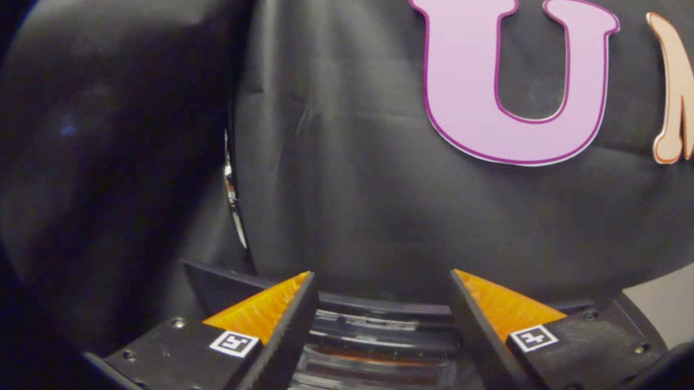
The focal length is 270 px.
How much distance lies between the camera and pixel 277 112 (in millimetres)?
334

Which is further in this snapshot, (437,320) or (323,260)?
(323,260)

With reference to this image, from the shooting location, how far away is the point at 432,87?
1.071 feet

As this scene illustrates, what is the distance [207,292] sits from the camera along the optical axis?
0.207 m

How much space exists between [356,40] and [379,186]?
9.71 inches

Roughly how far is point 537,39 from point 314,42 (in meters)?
0.311

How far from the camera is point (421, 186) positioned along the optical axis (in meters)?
0.382

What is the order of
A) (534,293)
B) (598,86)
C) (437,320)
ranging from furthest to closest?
(534,293) > (598,86) > (437,320)

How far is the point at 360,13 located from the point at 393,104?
0.162m

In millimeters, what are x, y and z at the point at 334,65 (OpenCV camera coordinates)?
(-23, -204, 334)

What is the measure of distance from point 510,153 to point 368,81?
232 mm

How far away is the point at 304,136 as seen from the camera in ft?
1.200

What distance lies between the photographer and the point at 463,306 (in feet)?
0.361

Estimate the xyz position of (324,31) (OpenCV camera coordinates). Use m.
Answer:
(-0.040, -0.254, 0.306)

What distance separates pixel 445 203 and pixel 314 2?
0.388 m

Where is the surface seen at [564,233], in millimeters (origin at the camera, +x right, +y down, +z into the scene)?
(335, 82, 321)

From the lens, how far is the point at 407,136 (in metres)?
0.364

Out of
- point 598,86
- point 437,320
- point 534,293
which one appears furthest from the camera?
point 534,293

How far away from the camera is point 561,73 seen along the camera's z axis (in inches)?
9.45

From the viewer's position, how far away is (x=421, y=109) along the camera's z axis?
1.137 feet

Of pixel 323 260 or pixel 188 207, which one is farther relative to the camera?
pixel 323 260

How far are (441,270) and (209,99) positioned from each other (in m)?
0.443

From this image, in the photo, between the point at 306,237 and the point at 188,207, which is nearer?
the point at 188,207
